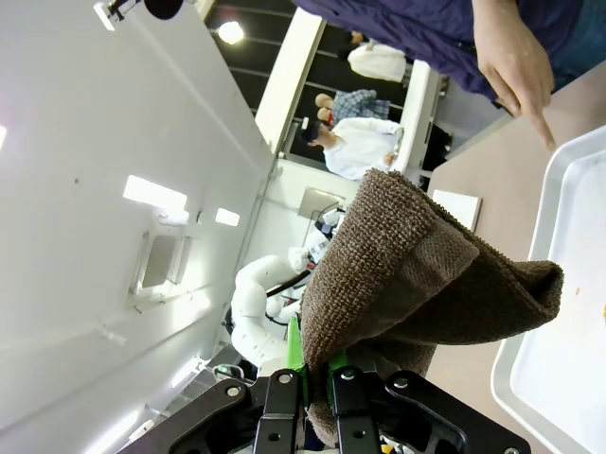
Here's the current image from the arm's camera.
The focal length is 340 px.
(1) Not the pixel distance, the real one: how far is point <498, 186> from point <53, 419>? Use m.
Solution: 2.83 meters
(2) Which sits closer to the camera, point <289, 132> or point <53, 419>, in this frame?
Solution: point <53, 419>
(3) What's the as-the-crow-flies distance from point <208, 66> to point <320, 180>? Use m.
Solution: 3.22 meters
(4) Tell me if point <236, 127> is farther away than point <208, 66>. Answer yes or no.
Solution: yes
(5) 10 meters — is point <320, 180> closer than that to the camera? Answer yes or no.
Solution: yes
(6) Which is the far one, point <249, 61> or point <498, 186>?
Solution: point <249, 61>
